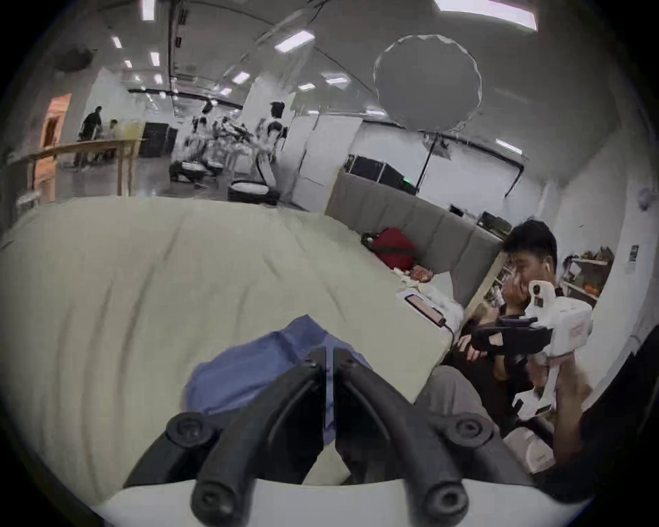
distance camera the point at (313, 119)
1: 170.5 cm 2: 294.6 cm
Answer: 2: 294.6 cm
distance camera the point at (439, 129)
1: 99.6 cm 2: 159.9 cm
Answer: 1: 99.6 cm
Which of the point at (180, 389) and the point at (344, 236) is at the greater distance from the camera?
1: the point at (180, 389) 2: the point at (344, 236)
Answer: 2: the point at (344, 236)
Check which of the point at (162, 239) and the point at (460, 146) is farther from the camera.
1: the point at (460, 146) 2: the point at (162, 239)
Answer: 1: the point at (460, 146)
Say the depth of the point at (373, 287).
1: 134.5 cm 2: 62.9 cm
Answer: 2: 62.9 cm
